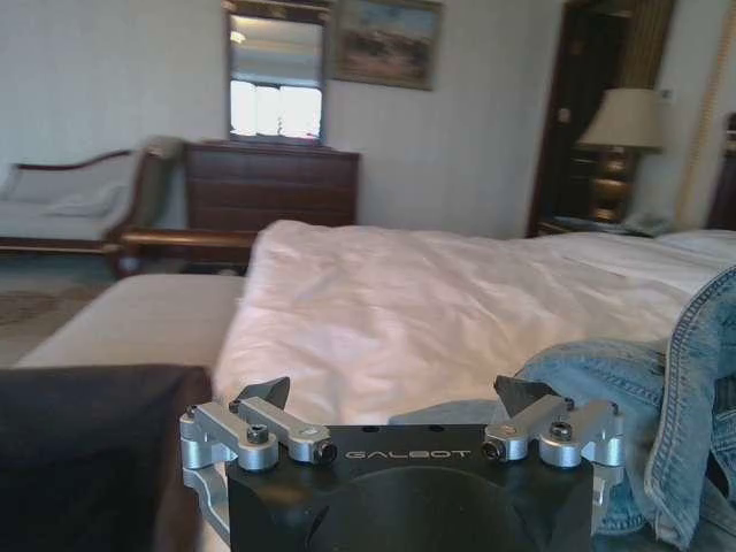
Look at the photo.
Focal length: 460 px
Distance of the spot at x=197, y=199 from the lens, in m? 2.97 metres
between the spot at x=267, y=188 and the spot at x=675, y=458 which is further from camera the spot at x=267, y=188
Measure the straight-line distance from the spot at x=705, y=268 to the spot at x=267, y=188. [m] 2.49 metres
